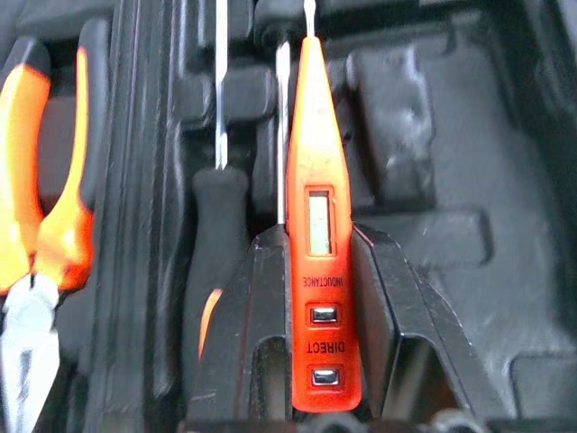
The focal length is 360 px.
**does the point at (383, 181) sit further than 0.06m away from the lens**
Yes.

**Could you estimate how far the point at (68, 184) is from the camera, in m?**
From the viewpoint of this photo, the point at (68, 184) is 0.121m away.

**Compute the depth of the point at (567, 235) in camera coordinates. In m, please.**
Along the camera's viewing axis, the point at (567, 235) is 0.100m out.

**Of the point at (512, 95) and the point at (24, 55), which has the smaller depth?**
Checking the point at (512, 95) against the point at (24, 55), the one with less depth is the point at (512, 95).

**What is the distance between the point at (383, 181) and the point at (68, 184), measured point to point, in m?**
The real-world distance between the point at (383, 181) and the point at (68, 184) is approximately 0.104m.

